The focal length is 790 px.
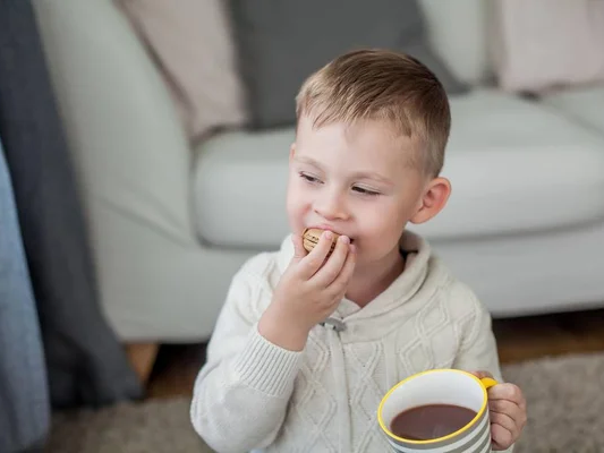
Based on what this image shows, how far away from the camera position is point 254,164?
1.47 m

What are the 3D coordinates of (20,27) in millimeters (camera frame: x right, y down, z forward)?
(-445, -315, 1250)

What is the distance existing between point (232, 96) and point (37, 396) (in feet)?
2.50

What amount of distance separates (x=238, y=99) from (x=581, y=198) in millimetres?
750

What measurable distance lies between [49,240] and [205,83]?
21.2 inches

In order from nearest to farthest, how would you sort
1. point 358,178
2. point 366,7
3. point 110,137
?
point 358,178, point 110,137, point 366,7

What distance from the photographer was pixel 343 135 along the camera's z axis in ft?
2.74

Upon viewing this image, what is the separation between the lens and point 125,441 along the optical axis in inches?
55.8

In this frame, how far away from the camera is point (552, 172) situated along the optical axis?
4.80 feet

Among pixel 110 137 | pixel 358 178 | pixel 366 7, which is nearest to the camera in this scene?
pixel 358 178

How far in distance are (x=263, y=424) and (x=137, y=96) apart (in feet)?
2.52

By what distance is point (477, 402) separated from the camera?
720 millimetres

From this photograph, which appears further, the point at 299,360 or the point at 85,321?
the point at 85,321

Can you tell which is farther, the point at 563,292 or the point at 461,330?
the point at 563,292

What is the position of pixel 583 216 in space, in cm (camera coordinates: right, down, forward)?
(53, -2, 149)

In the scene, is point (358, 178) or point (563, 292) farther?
point (563, 292)

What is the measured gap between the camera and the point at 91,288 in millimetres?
1474

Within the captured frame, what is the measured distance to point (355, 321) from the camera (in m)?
0.95

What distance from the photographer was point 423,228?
145 centimetres

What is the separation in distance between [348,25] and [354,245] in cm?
100

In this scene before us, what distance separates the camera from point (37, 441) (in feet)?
4.40

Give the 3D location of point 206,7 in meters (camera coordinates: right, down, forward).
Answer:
(-0.21, -0.48, 1.71)

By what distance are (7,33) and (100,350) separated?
0.59 meters
